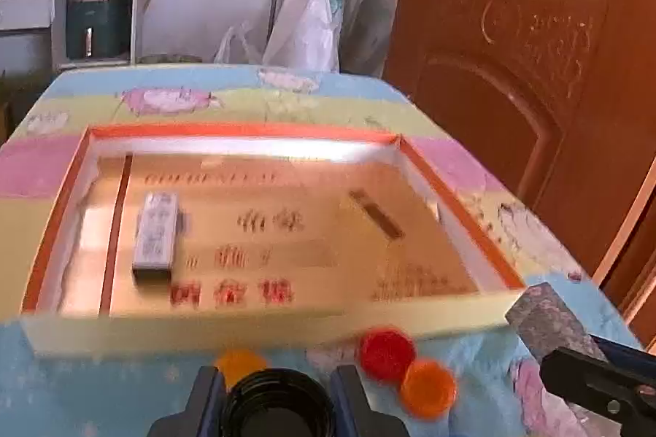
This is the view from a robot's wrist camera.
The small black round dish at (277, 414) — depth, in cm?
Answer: I'd estimate 11.5 centimetres.
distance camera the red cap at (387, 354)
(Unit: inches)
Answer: About 9.2 inches from the camera.
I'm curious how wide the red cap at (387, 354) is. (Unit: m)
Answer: Somewhere near 0.030 metres.
